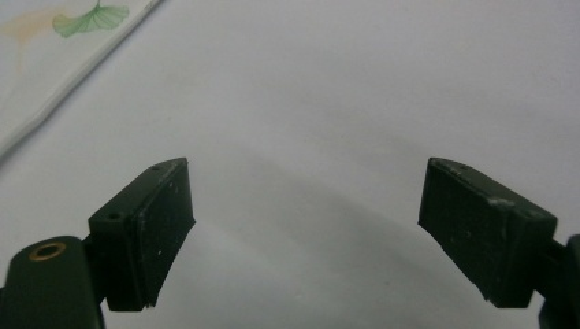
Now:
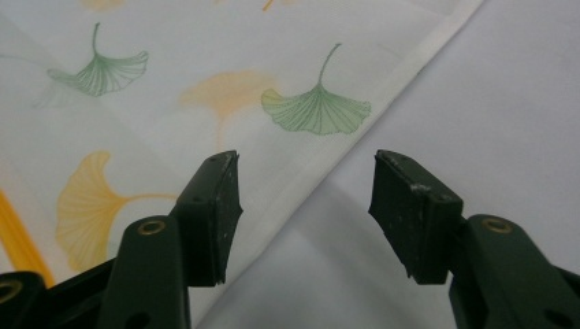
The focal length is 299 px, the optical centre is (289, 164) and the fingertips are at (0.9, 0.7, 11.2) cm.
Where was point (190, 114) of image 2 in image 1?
out of view
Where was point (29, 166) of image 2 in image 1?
out of view
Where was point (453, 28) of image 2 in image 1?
out of view
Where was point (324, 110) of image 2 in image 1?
[92, 18]
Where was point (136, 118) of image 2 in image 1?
out of view
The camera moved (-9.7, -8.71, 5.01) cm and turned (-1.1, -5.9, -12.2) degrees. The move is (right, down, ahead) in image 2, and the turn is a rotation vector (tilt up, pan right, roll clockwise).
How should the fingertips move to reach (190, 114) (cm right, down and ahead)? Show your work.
In image 1: out of view, so can't triangulate
Estimated depth: about 16.3 cm
Right of the camera = (x - centre x) * depth / focal length = (190 - 289) * 16.3 / 299 = -5.4 cm
Down from the camera = (y - centre y) * depth / focal length = (114 - 164) * 16.3 / 299 = -2.7 cm
Offset = (right, down, depth) - fingertips = (-5.4, -2.7, 16.3) - (0.9, 0.7, 11.2) = (-6.3, -3.4, 5.1) cm
Between the fingers? no
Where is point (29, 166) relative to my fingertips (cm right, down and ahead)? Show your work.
In image 1: out of view, so can't triangulate
Estimated depth: about 15.7 cm
Right of the camera = (x - centre x) * depth / focal length = (29 - 289) * 15.7 / 299 = -13.7 cm
Down from the camera = (y - centre y) * depth / focal length = (166 - 164) * 15.7 / 299 = 0.1 cm
Offset = (right, down, depth) - fingertips = (-13.7, 0.1, 15.7) - (0.9, 0.7, 11.2) = (-14.6, -0.6, 4.5) cm
Between the fingers? no
